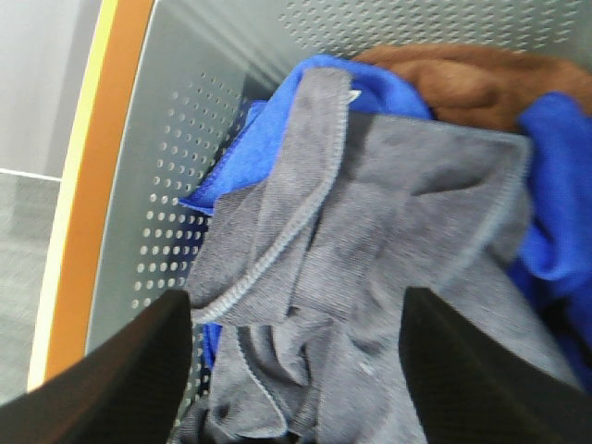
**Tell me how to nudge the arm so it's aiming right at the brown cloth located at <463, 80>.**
11 cm to the right and 4 cm up

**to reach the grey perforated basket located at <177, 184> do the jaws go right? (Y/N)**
N

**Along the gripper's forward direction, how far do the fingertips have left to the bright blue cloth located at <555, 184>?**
12 cm

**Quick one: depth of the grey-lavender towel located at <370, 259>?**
23 cm

